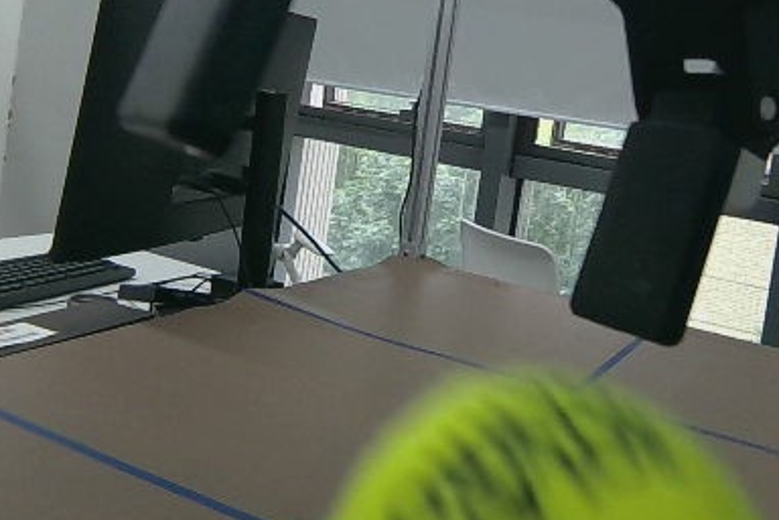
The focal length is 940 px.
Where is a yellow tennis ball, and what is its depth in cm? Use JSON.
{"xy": [530, 488], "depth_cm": 11.4}
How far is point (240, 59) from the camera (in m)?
0.11
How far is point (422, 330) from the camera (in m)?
1.04
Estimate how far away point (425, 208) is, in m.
1.41
